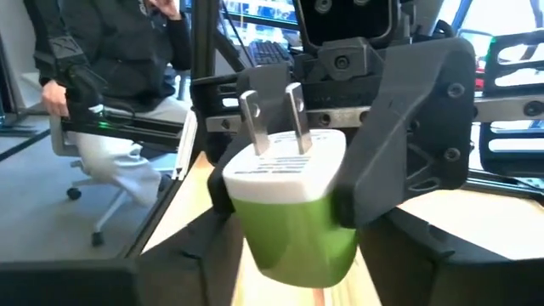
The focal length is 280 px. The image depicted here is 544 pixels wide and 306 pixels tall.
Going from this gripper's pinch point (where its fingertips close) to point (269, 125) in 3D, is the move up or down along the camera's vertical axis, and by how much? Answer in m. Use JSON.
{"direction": "up", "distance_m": 0.029}

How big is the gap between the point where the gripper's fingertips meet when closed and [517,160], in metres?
0.09

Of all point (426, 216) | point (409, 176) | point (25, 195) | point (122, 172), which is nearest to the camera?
point (409, 176)

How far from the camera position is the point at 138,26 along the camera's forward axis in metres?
1.15

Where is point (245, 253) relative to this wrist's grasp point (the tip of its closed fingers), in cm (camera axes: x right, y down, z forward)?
(-5.3, 11.3, 25.2)

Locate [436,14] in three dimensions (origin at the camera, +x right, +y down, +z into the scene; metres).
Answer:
(0.101, -0.089, 0.173)

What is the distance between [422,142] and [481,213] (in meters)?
0.55

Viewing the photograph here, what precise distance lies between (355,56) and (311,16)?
3.2 cm

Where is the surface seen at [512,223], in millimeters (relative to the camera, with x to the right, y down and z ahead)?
(438, 132, 508)

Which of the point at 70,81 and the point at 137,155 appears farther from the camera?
the point at 137,155

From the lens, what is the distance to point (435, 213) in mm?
498

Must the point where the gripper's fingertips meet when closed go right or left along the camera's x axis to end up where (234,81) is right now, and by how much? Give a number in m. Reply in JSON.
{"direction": "left", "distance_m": 0.034}

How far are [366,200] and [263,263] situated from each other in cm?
3.3

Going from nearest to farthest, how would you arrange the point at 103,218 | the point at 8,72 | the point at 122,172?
1. the point at 122,172
2. the point at 103,218
3. the point at 8,72

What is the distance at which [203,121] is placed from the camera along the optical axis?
0.550 feet

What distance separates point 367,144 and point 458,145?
0.05m

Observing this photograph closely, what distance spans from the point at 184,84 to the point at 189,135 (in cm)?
100.3

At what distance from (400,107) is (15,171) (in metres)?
2.22

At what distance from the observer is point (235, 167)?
7.3 centimetres

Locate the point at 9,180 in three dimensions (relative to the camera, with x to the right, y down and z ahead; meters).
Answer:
(-1.514, 0.155, 1.543)

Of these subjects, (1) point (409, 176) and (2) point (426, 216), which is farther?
(2) point (426, 216)

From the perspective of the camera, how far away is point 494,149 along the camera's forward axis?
4.74 inches

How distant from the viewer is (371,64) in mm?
130

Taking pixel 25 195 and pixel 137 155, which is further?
pixel 25 195

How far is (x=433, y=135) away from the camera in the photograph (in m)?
0.10

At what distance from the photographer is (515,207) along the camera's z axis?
55.5cm

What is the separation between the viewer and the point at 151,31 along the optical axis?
1.19 meters
